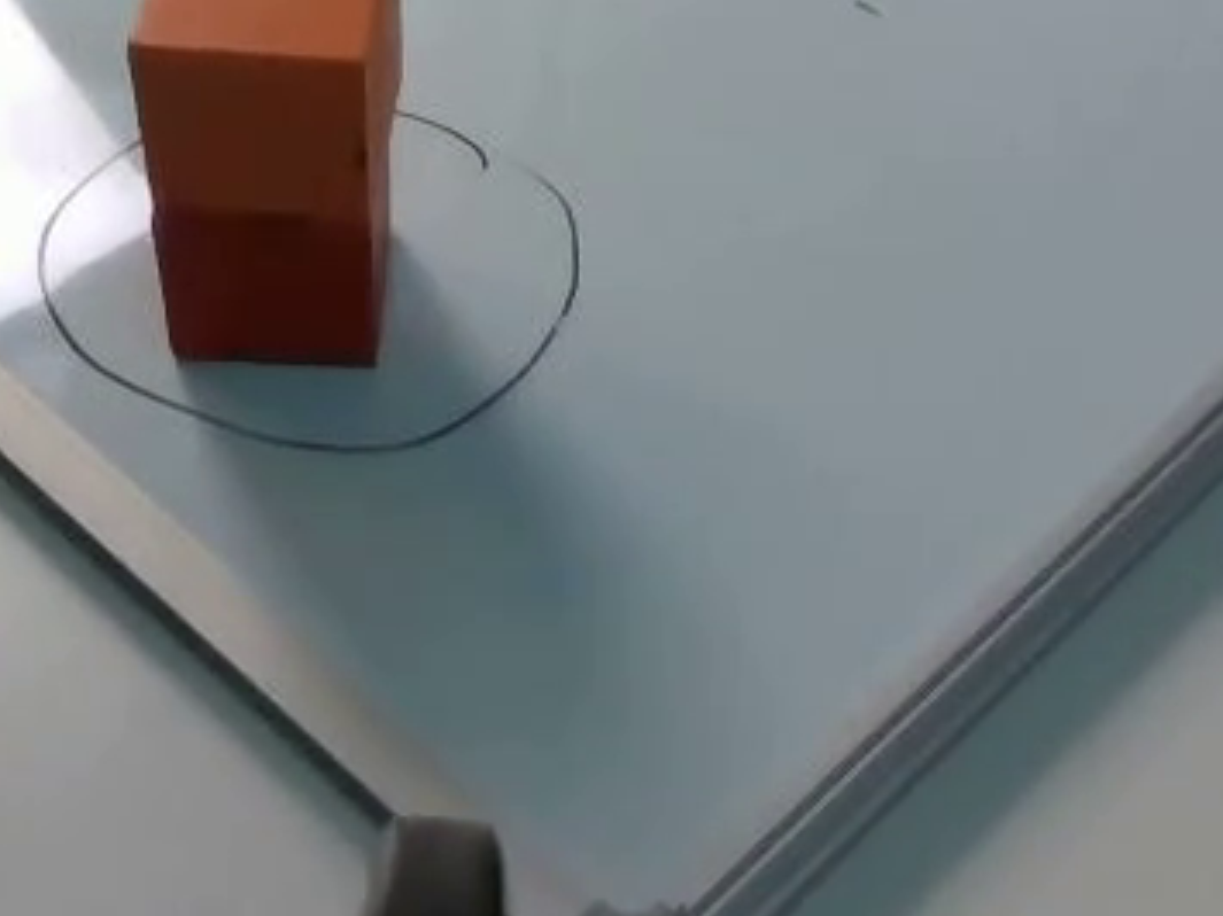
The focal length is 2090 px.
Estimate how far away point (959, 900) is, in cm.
41.9
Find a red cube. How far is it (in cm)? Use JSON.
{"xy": [266, 284], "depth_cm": 48.2}
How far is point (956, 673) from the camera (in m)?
0.447
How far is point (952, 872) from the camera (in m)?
0.423
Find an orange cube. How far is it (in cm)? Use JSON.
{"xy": [270, 39], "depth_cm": 43.2}
